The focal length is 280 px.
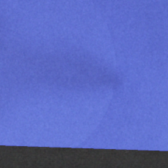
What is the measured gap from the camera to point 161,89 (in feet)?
0.524

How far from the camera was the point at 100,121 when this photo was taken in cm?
17.1

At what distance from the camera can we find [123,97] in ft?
0.542

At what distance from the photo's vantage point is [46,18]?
15.2cm

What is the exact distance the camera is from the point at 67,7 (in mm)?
152

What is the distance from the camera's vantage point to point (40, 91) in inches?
6.41

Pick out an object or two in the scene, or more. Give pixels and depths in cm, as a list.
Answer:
- plate (48, 40): 15.5 cm

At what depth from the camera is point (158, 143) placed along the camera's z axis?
167mm
